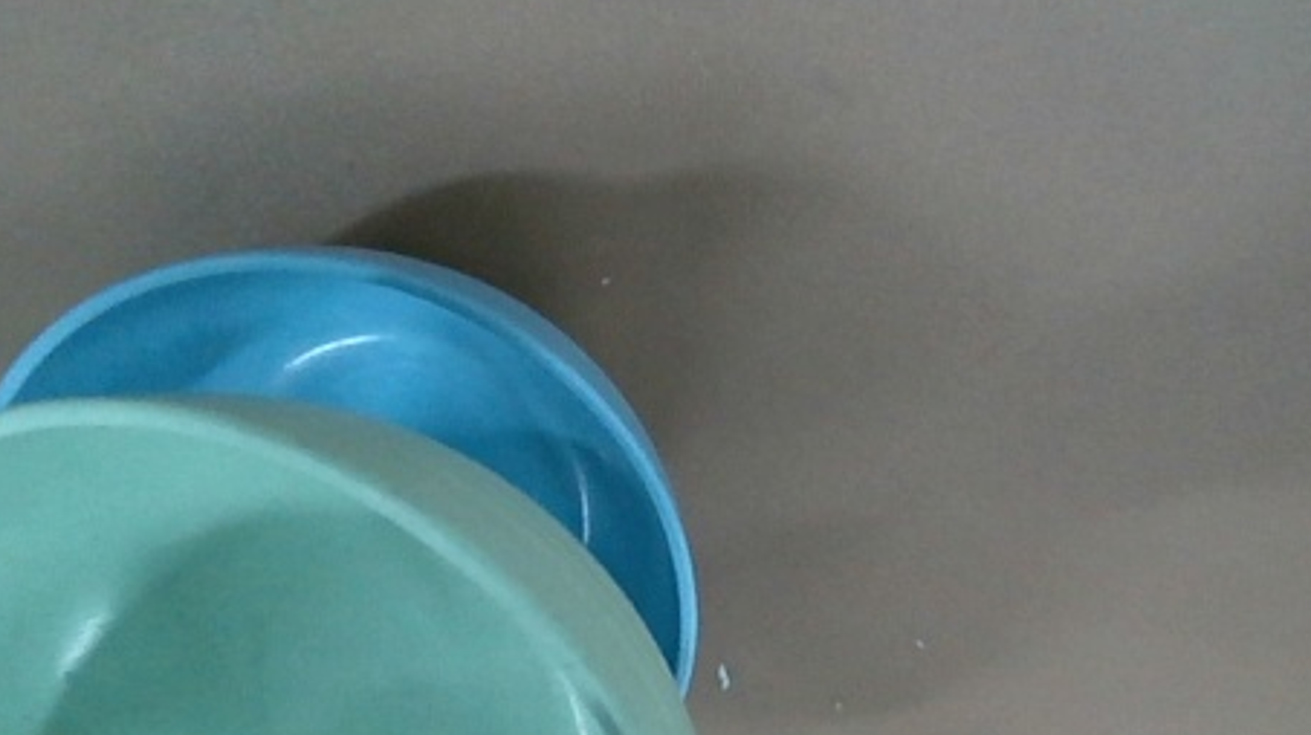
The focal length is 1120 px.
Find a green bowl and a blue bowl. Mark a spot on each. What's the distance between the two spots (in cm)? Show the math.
Green bowl: pixel (235, 687), depth ≈ 17.9 cm
Blue bowl: pixel (403, 340), depth ≈ 21.8 cm
Offset in the image plane ≈ 6.1 cm
Depth offset = 21.8 − 17.9 = 3.9 cm
Distance = √(offset in the image plane² + depth offset²) = √(6.1² + 3.9²) = 7.2 cm
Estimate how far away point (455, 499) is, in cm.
13.2
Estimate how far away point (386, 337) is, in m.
0.218
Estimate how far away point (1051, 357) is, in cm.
24.2
